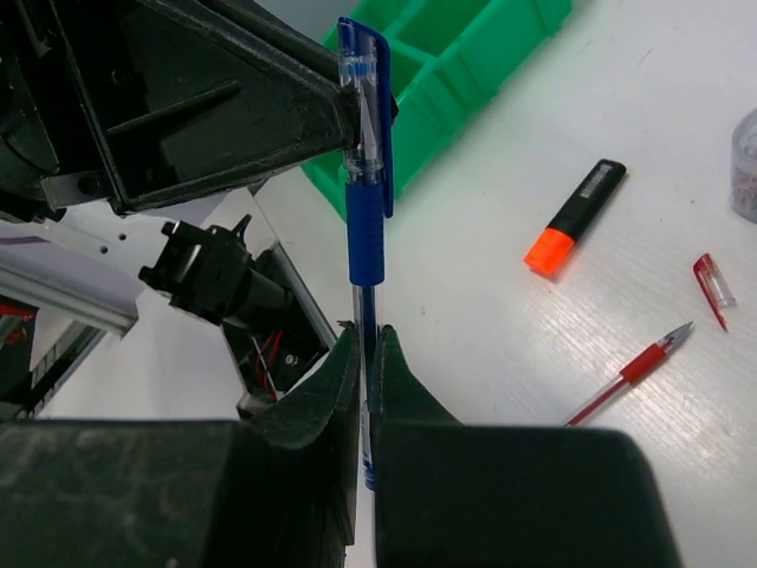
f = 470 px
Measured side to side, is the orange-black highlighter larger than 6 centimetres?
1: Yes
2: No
2
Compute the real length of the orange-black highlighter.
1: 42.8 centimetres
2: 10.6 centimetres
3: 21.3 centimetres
2
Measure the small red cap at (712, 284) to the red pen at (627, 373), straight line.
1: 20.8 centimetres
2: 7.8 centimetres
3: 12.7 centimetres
2
